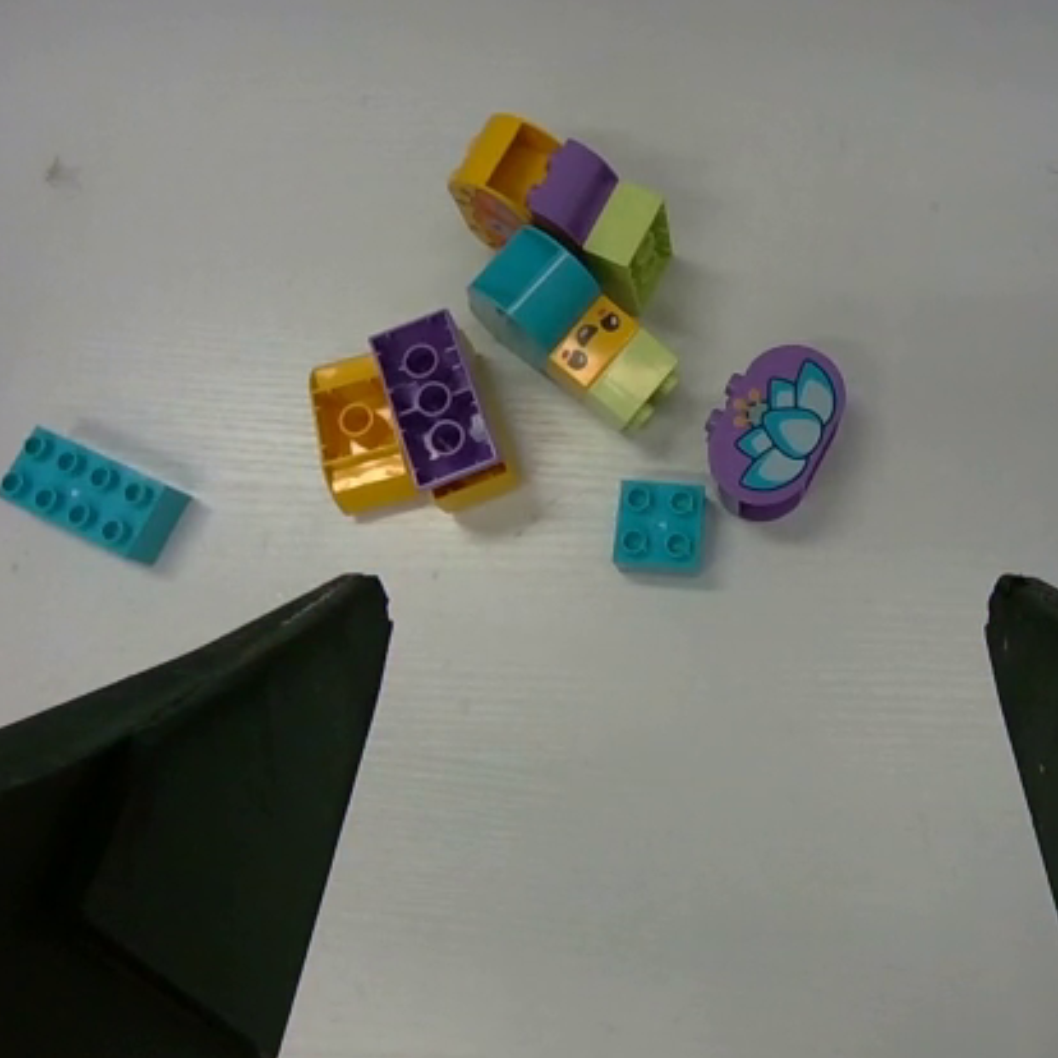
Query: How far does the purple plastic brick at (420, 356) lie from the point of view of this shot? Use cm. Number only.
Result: 37.8
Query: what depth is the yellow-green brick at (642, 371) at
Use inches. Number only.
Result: 14.7
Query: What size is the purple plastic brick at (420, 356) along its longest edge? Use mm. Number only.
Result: 62
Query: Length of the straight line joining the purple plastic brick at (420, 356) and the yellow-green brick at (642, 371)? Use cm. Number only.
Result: 8.4
